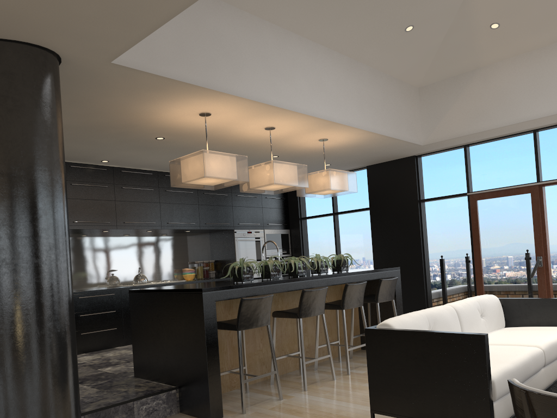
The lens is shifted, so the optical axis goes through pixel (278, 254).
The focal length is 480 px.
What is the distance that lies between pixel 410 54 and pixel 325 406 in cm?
434

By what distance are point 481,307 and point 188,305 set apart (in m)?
2.55

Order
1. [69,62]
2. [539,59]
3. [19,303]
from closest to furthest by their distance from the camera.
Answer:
1. [19,303]
2. [69,62]
3. [539,59]

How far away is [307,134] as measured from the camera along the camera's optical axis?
5730 millimetres

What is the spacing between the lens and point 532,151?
20.8 ft

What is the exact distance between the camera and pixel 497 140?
665 centimetres

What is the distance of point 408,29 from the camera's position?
537 centimetres

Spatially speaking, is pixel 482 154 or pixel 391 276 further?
pixel 482 154

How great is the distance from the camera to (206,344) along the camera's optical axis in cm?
385

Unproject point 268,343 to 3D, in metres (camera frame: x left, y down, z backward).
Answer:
(0.11, 0.95, -5.15)

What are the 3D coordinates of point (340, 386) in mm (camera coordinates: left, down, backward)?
(-602, 1268, -4645)

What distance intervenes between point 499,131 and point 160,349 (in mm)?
5056

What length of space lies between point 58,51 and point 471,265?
5896mm

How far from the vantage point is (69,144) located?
5463 mm

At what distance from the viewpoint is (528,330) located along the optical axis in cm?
408

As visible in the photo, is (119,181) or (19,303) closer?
(19,303)

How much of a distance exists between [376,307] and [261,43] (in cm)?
345

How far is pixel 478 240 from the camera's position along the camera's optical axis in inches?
268

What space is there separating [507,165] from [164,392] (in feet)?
17.6

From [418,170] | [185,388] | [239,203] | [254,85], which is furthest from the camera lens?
[239,203]

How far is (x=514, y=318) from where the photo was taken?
4.48m

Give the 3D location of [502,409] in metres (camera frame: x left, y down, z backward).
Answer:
(-1.32, 0.91, -2.83)

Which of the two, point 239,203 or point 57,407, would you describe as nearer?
point 57,407
